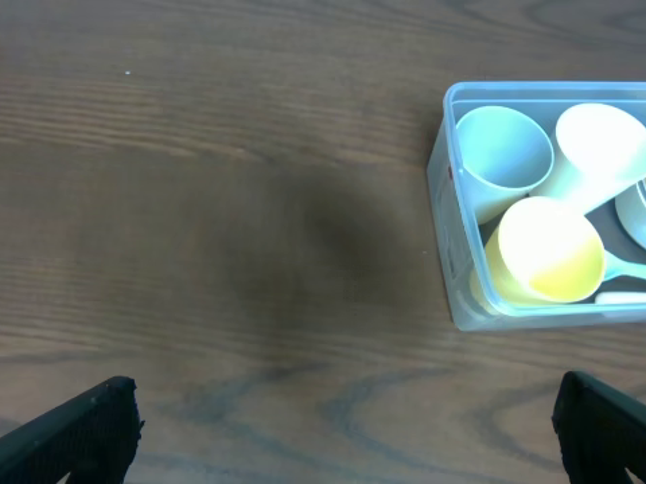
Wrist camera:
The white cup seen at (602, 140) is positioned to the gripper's right.
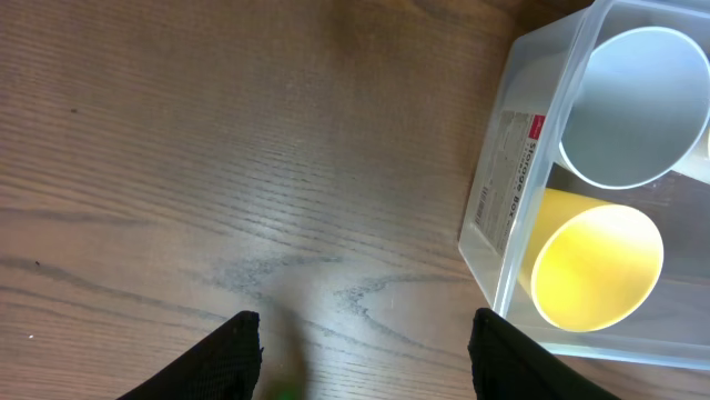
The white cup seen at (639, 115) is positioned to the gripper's right.
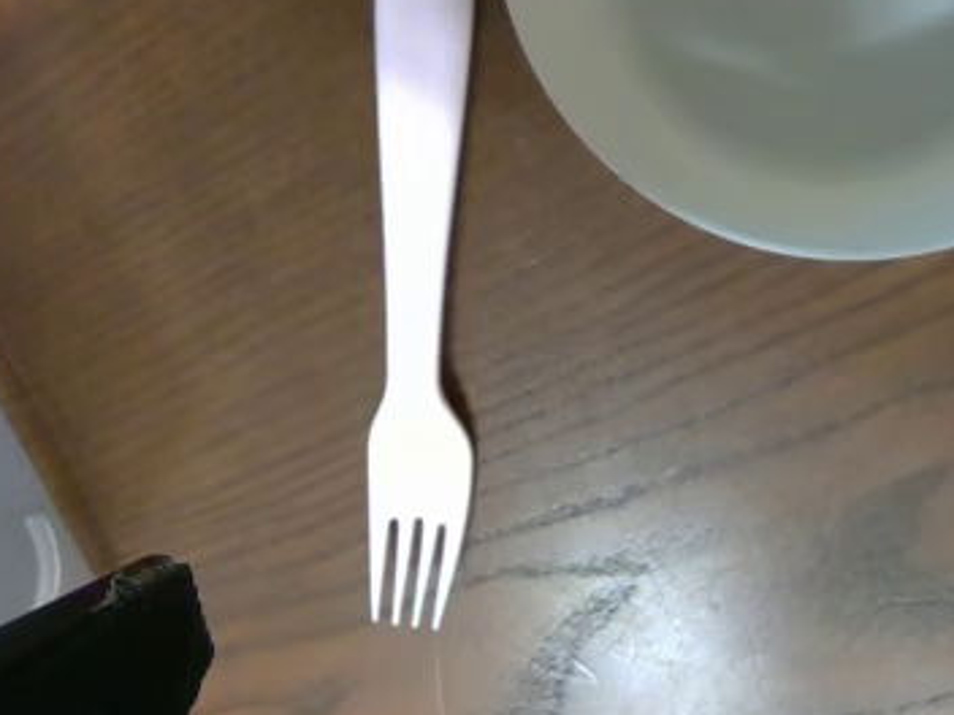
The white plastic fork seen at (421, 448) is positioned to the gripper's left.
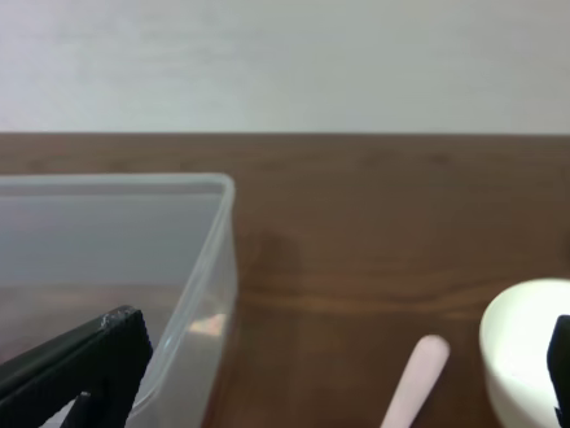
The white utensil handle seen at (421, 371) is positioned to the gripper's right.
